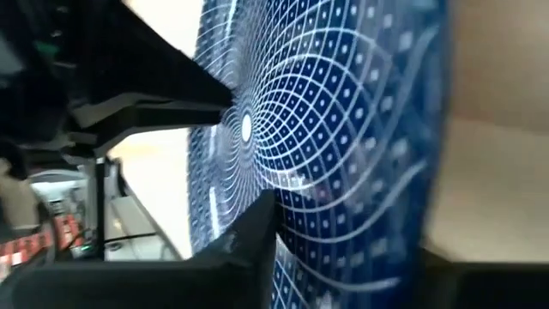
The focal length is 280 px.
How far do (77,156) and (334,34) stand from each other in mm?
158

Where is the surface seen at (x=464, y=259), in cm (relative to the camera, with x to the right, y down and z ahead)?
(6.1, 3.4, 8.8)

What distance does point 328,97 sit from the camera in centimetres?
8.3

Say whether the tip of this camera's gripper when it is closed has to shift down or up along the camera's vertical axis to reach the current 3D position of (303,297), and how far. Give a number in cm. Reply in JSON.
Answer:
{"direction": "down", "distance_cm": 2.8}

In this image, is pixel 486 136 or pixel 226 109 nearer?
pixel 486 136

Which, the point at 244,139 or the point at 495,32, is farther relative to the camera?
the point at 244,139

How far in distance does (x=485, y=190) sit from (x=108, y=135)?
18.4cm

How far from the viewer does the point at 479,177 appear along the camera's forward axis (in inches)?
3.31

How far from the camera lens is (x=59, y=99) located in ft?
0.405

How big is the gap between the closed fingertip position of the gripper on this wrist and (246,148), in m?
0.037

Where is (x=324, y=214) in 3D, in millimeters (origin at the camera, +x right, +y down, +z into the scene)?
(14, 18, 80)

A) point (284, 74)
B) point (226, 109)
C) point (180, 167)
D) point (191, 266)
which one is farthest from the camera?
point (180, 167)

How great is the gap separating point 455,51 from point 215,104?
0.108 meters

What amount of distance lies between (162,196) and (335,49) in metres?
0.299

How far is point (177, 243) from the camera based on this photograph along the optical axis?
0.298 metres

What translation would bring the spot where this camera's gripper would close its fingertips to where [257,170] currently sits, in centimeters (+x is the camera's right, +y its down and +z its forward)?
(-1.8, -1.1, 0.9)

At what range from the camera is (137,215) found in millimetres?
403

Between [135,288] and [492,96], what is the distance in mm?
98

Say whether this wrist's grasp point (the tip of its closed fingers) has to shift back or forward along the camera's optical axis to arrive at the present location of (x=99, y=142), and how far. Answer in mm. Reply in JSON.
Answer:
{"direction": "forward", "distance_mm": 56}

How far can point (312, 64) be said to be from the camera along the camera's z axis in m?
0.090

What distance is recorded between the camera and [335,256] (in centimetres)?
7.6

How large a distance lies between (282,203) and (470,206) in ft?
0.197

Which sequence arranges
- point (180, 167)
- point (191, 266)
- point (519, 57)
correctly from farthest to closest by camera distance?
1. point (180, 167)
2. point (519, 57)
3. point (191, 266)

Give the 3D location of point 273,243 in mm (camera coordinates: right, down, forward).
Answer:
(-1, 29, 89)

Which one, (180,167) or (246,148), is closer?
(246,148)

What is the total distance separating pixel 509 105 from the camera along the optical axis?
0.251 feet

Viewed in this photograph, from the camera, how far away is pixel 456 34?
0.086 metres
